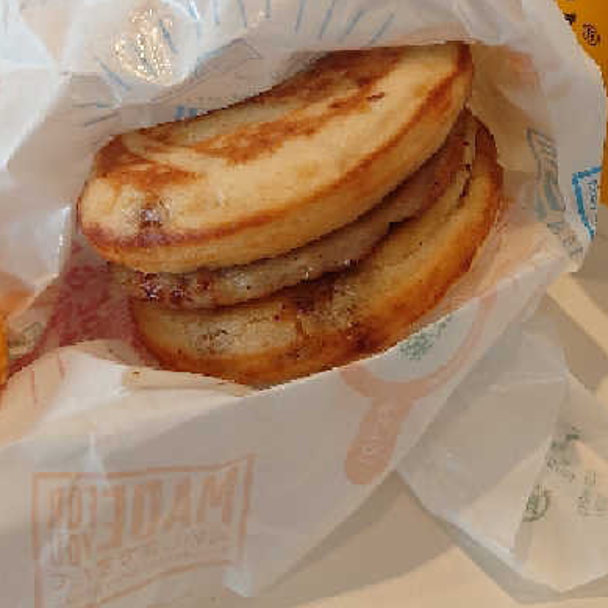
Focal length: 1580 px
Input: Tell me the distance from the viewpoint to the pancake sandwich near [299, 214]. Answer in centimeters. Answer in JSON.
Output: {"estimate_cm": 34.2}
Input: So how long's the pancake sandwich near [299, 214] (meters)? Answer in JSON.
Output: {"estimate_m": 0.091}
